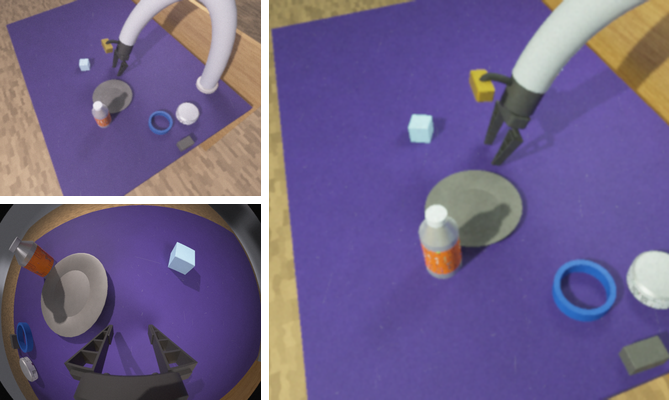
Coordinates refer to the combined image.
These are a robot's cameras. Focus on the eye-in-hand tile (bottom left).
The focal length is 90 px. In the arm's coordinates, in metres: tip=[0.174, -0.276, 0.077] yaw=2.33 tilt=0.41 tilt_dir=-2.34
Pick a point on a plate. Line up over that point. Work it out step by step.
Plate: pixel (74, 294)
Spot straight below the gripper: (130, 328)
Error right in the picture ≈ -0.109 m
Error up in the picture ≈ 0.059 m
Picture right, in the arm's axes = (cos(yaw), sin(yaw)) = (cos(2.33), sin(2.33)) = (-0.688, 0.725)
Picture up, in the arm's axes = (-sin(yaw), cos(yaw)) = (-0.725, -0.688)
Move = error right * picture right + error up * picture up = -0.109 * (-0.688, 0.725) + 0.059 * (-0.725, -0.688) = (0.032, -0.120) m
New position = tip + move = (0.174, -0.276) + (0.032, -0.120) = (0.206, -0.396) m
Length of the move = sqrt(0.032^2 + (-0.120)^2) = 0.124 m
Lined up already (within 0.02 m)? 0.124 >= 0.02, so no
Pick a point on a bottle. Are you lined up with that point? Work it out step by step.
Bottle: pixel (38, 260)
Spot straight below the gripper: (130, 328)
Error right in the picture ≈ -0.193 m
Error up in the picture ≈ 0.127 m
Picture right, in the arm's axes = (cos(yaw), sin(yaw)) = (cos(2.33), sin(2.33)) = (-0.688, 0.725)
Picture up, in the arm's axes = (-sin(yaw), cos(yaw)) = (-0.725, -0.688)
Move = error right * picture right + error up * picture up = -0.193 * (-0.688, 0.725) + 0.127 * (-0.725, -0.688) = (0.041, -0.227) m
New position = tip + move = (0.174, -0.276) + (0.041, -0.227) = (0.215, -0.503) m
Length of the move = sqrt(0.041^2 + (-0.227)^2) = 0.231 m
Lined up (within 0.02 m)? 0.231 >= 0.02, so no
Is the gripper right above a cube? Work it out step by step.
Cube: pixel (181, 258)
Spot straight below the gripper: (130, 328)
Error right in the picture ≈ 0.088 m
Error up in the picture ≈ 0.111 m
Picture right, in the arm's axes = (cos(yaw), sin(yaw)) = (cos(2.33), sin(2.33)) = (-0.688, 0.725)
Picture up, in the arm's axes = (-sin(yaw), cos(yaw)) = (-0.725, -0.688)
Move = error right * picture right + error up * picture up = 0.088 * (-0.688, 0.725) + 0.111 * (-0.725, -0.688) = (-0.141, -0.013) m
New position = tip + move = (0.174, -0.276) + (-0.141, -0.013) = (0.033, -0.289) m
Length of the move = sqrt((-0.141)^2 + (-0.013)^2) = 0.142 m
Lined up (within 0.02 m)? 0.142 >= 0.02, so no
